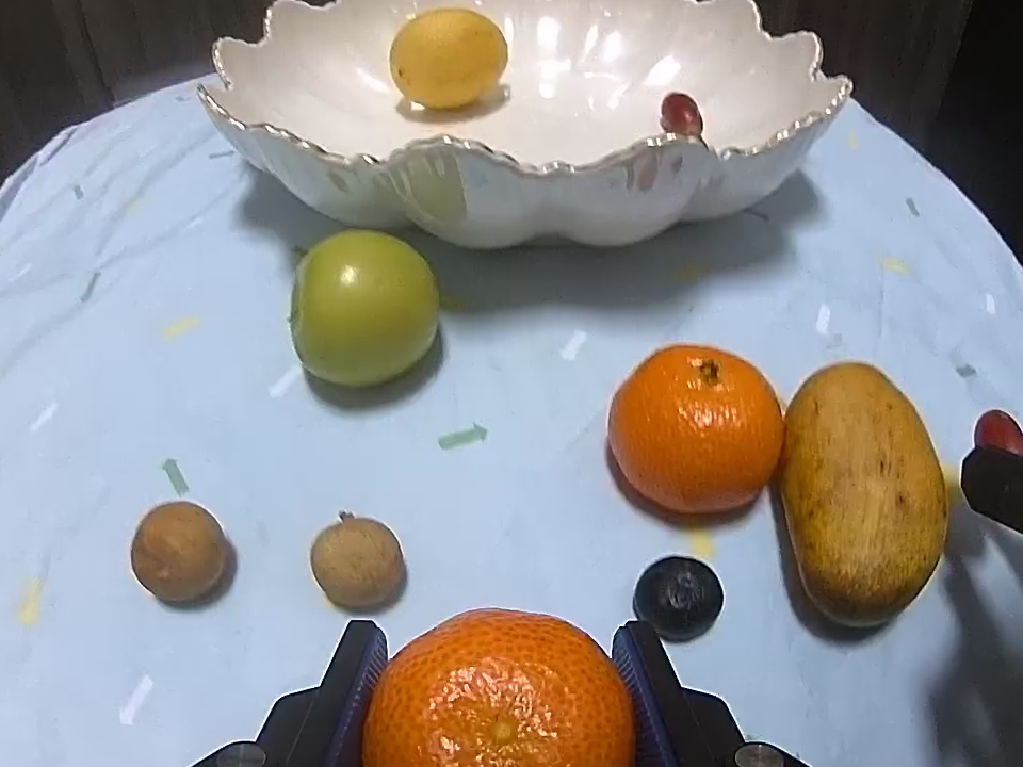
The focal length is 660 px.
**The green fruit at <364, 307> — how wide is it in reality (centimeters)? Just the number.**
4.4

**The orange mandarin or the blueberry, farther from camera?**
blueberry

**The white scalloped bowl or the small red fruit at <679, 112>: which one is nearer the camera?**
white scalloped bowl

**Work out how far the lemon is from the camera's viewpoint. I need it in centimeters. Just the number.**
26.8

